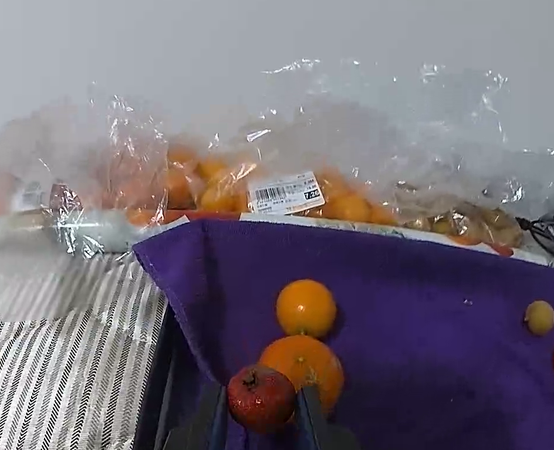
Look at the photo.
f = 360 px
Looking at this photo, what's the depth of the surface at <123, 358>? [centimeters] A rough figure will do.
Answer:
That's 17 cm.
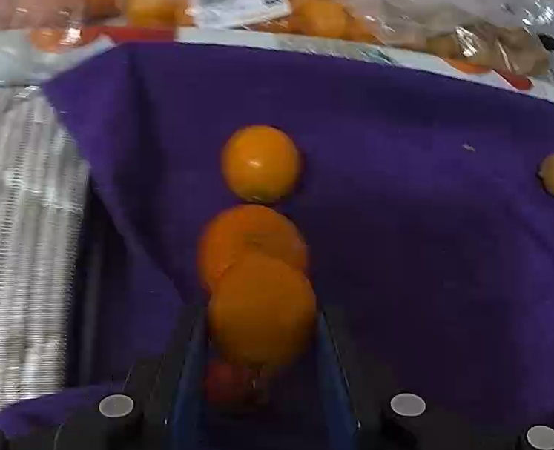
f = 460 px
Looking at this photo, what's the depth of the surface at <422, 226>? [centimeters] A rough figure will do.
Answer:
That's 22 cm.
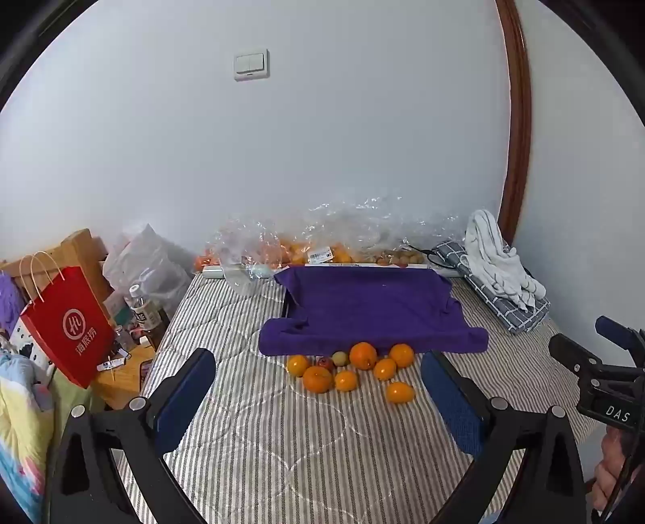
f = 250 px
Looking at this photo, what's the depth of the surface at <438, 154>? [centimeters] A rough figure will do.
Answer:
That's 56 cm.
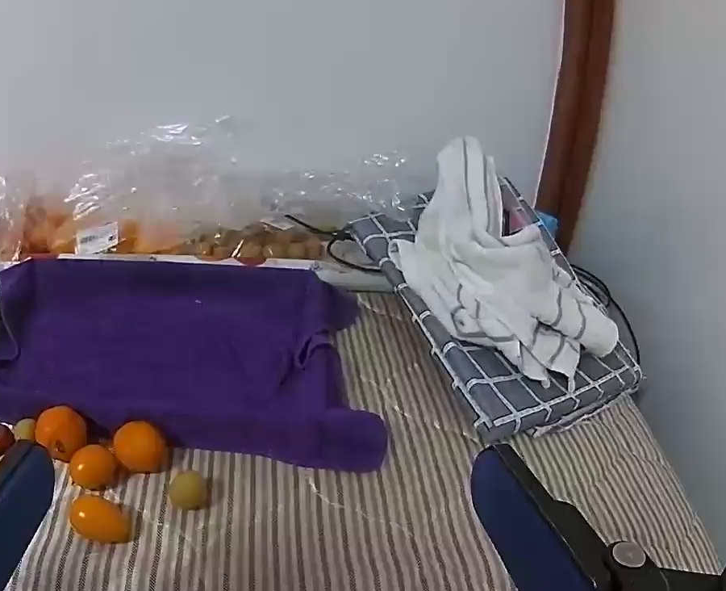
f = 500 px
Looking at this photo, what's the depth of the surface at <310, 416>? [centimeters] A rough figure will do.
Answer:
That's 35 cm.
